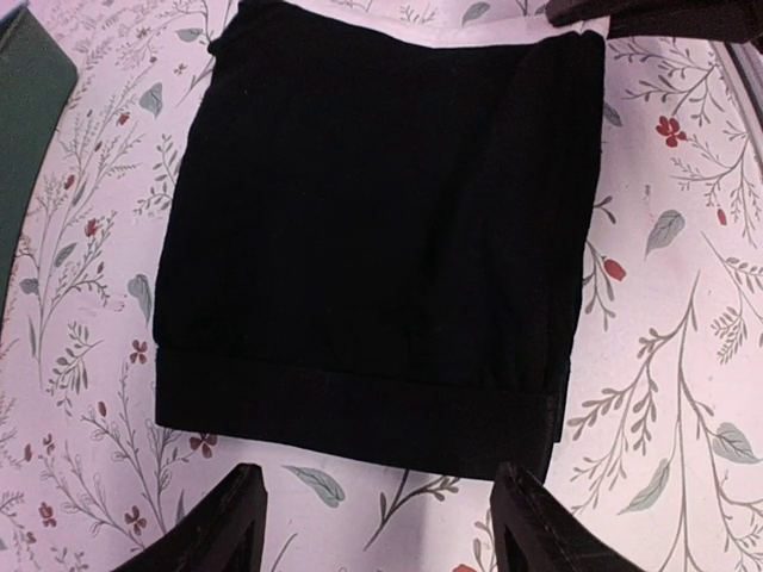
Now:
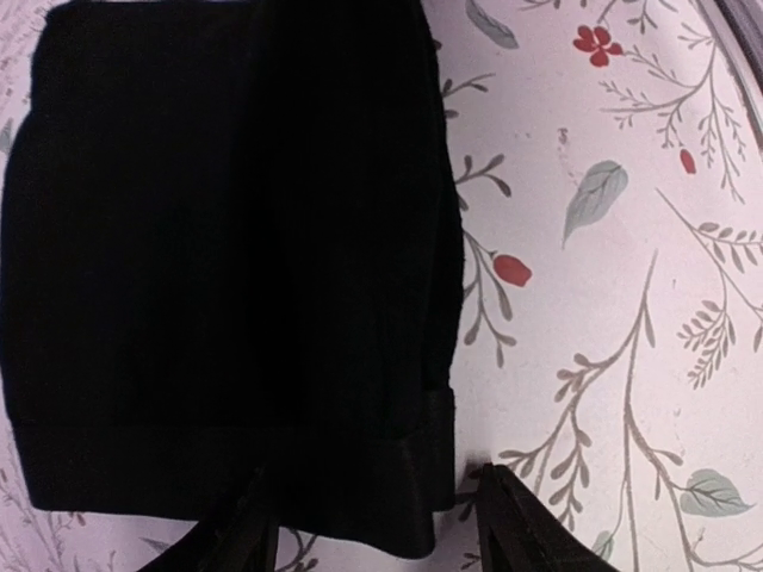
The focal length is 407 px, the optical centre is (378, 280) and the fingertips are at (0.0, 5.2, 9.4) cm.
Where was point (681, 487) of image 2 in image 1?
[713, 433]
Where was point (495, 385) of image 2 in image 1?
[602, 342]
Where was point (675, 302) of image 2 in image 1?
[710, 304]
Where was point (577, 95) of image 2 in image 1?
[657, 164]
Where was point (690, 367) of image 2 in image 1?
[718, 349]
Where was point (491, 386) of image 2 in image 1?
[600, 342]
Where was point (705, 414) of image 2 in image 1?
[727, 382]
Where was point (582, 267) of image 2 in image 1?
[655, 274]
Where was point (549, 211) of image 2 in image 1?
[637, 236]
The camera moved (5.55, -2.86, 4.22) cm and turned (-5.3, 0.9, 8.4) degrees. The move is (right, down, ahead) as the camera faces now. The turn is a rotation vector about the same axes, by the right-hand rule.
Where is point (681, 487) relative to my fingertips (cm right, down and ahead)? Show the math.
Match in image 1: (713, 433)
Lens distortion: too large to triangulate
Estimated depth: about 8.4 cm
Right of the camera: about 8.7 cm
Down from the camera: about 6.0 cm
From the fingertips = (right, down, depth) - fingertips = (8.7, 6.0, 8.4) - (0.0, 5.2, 9.4) = (8.7, 0.8, -1.0) cm
Between the fingers? no
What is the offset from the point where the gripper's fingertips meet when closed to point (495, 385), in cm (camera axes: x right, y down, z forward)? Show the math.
Match in image 1: (602, 342)
Lens distortion: significant, but it mostly cancels in the depth
Without the rotation = (602, 342) rotated by (5.3, -0.9, -8.4) degrees = (596, 271)
Disparity in y = 271 - 385 = -114 px
Pixels from centre = 271 - 280 = -9 px
Depth = (focal length * move down - pixels from centre * move ahead) / disparity = (407 * (-2.86) - (-9) * 4.22) / (-114) = (-1164.02 - (-37.98)) / (-114) = -1126.04 / (-114) = 9.9 cm
Right of the camera: about 3.0 cm
Down from the camera: about 2.7 cm
From the fingertips = (right, down, depth) - fingertips = (3.0, 2.7, 9.9) - (0.0, 5.2, 9.4) = (3.0, -2.5, 0.5) cm
Between the fingers? no
